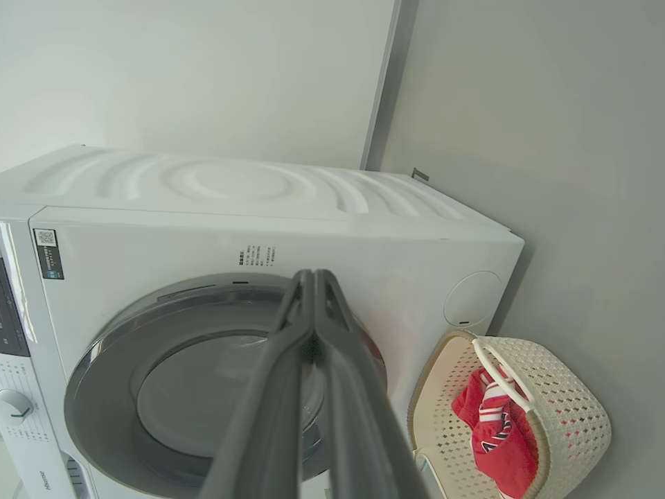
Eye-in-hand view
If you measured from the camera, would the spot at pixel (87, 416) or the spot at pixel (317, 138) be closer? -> spot at pixel (87, 416)
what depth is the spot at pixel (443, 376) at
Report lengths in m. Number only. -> 0.562
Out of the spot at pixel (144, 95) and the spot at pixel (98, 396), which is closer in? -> spot at pixel (98, 396)
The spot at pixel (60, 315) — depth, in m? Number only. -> 0.408
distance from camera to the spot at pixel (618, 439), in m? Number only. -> 0.416
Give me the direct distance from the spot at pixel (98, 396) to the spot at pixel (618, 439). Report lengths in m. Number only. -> 0.676
